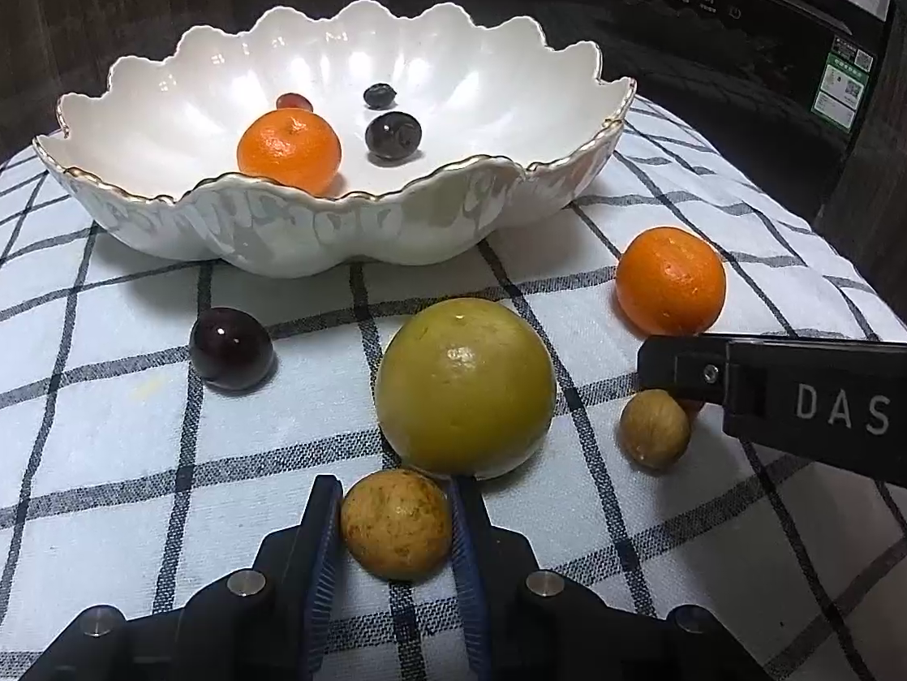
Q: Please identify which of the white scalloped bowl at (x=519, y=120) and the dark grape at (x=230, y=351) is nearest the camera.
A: the dark grape
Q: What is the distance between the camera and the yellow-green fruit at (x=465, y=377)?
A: 11.2 centimetres
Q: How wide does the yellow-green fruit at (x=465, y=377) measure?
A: 4.4 centimetres
